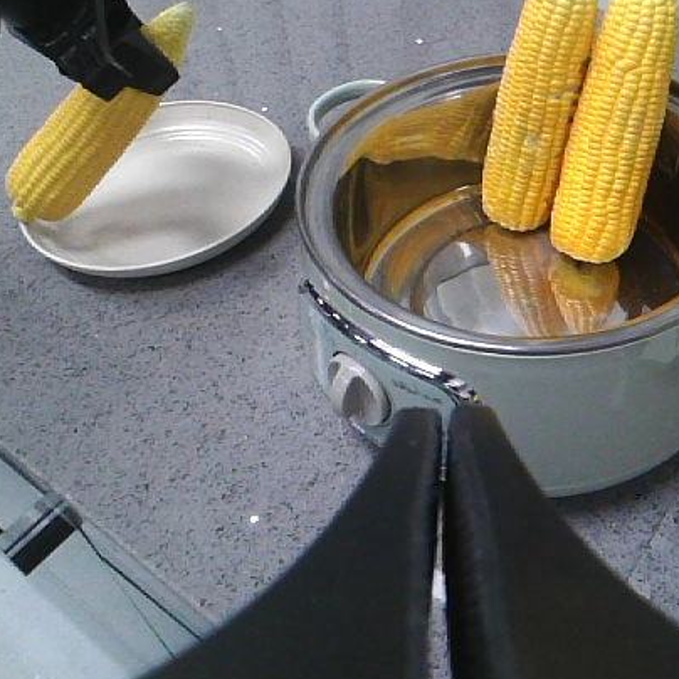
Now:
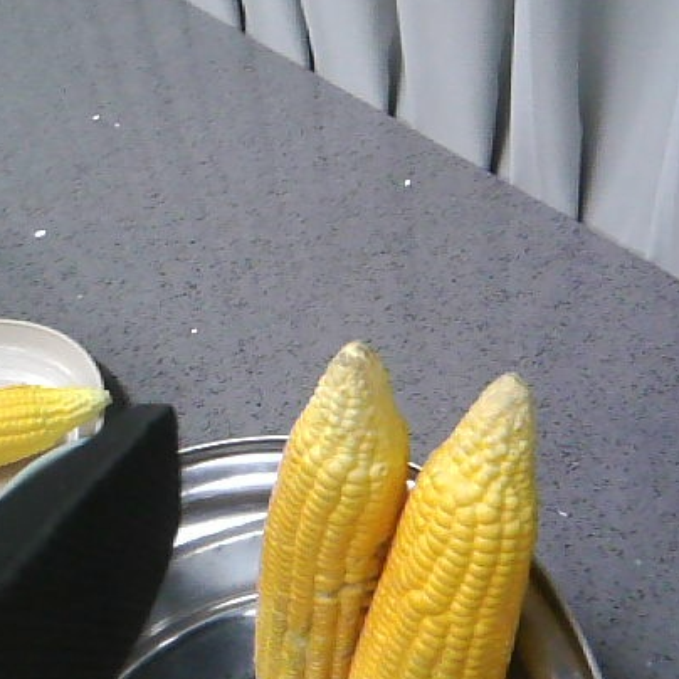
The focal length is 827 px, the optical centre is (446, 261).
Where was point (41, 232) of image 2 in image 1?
hidden
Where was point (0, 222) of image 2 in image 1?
hidden
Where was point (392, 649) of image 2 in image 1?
[607, 102]
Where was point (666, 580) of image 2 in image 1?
out of view
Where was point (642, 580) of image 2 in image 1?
out of view
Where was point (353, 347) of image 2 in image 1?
out of view
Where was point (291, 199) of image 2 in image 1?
[353, 16]
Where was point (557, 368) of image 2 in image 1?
hidden
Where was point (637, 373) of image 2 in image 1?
hidden
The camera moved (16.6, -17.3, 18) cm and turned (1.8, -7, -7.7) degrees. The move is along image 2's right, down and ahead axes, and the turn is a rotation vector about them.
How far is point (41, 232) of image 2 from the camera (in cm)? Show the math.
Match in image 1: hidden, so can't triangulate
Estimated depth ≈ 64.5 cm
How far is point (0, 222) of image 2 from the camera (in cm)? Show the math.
Match in image 1: hidden, so can't triangulate
Estimated depth ≈ 65.6 cm
